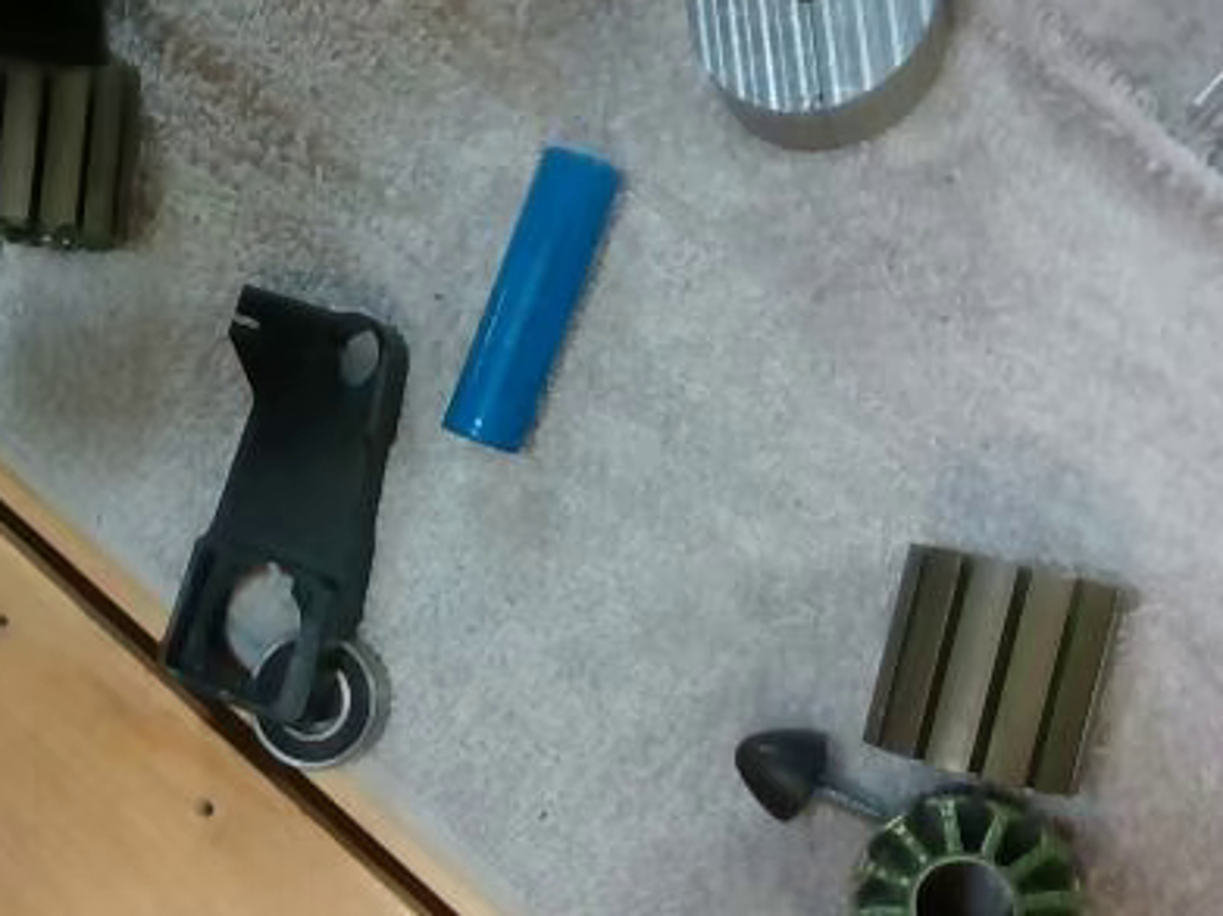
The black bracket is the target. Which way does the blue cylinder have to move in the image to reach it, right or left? Left.
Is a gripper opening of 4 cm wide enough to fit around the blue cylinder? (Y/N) Y.
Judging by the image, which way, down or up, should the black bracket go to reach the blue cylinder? Up.
